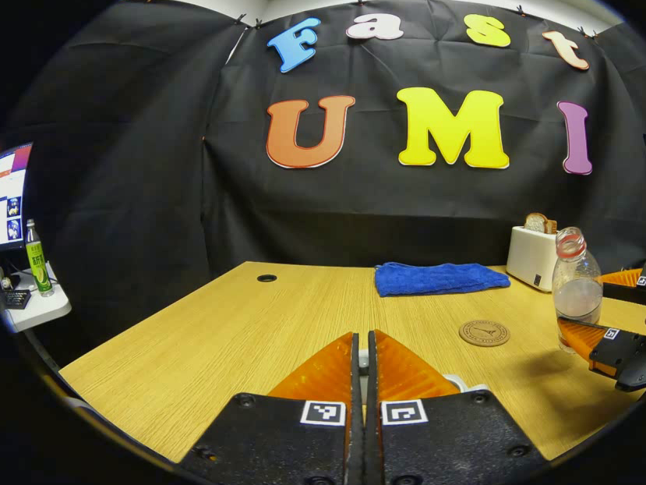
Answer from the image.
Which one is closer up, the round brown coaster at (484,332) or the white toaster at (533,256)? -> the round brown coaster
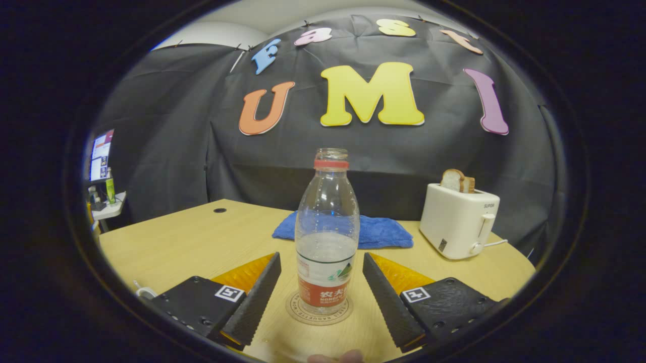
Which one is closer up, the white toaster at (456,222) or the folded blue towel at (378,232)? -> the white toaster
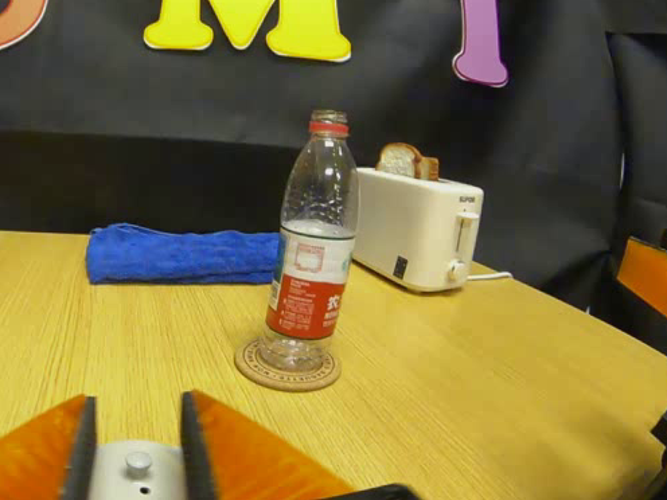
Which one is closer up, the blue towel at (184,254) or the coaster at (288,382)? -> the coaster
